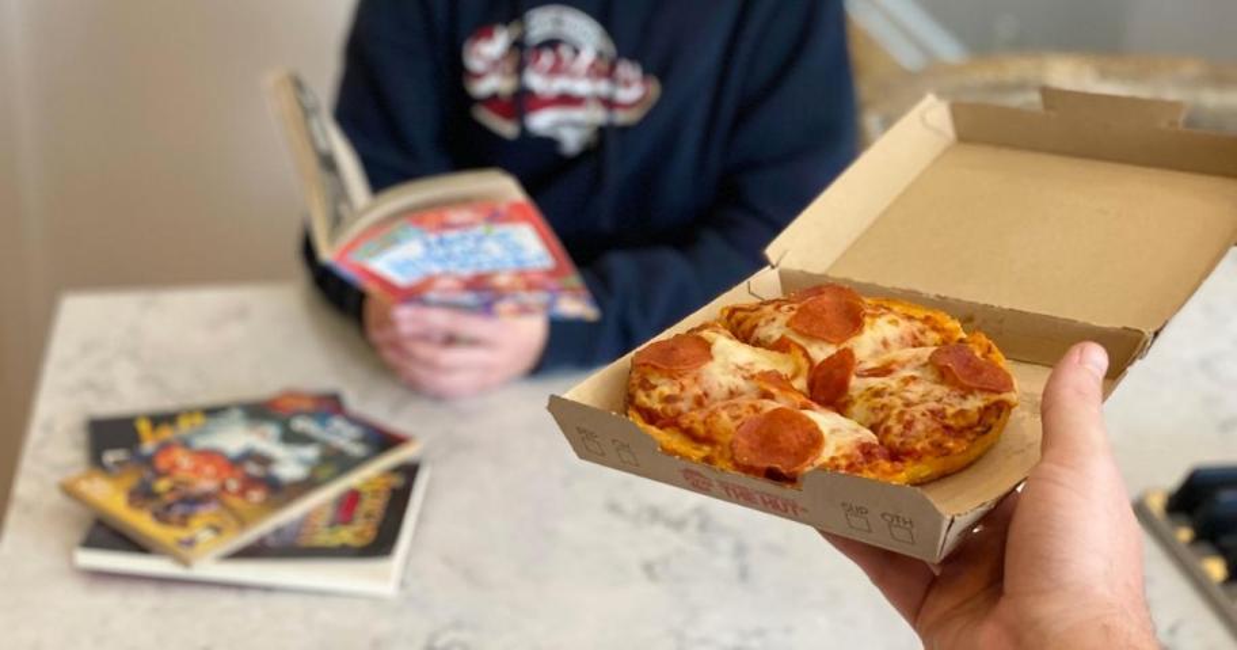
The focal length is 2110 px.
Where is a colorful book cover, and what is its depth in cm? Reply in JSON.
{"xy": [231, 472], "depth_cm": 120.0}
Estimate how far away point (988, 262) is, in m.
0.989
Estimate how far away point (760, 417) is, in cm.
86.4
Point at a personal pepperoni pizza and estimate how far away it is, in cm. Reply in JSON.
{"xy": [823, 390], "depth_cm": 90.5}
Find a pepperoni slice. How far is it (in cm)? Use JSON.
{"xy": [777, 443], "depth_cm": 85.0}
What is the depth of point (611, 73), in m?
1.455
